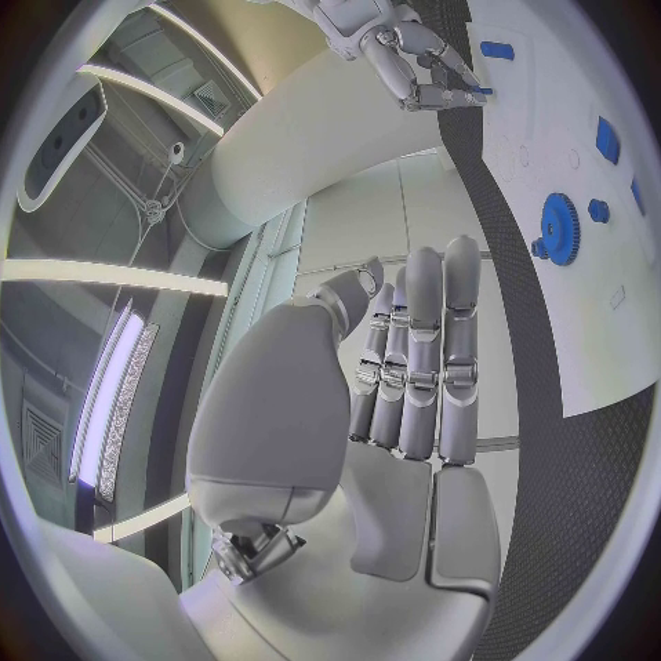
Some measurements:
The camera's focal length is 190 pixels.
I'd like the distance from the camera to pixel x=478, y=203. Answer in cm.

That's 33.2cm.

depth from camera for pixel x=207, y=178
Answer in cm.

The depth is 113.9cm.

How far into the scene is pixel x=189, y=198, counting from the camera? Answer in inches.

Maybe 49.4in.

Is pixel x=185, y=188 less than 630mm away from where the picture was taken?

nope

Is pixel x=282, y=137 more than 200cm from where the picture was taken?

nope

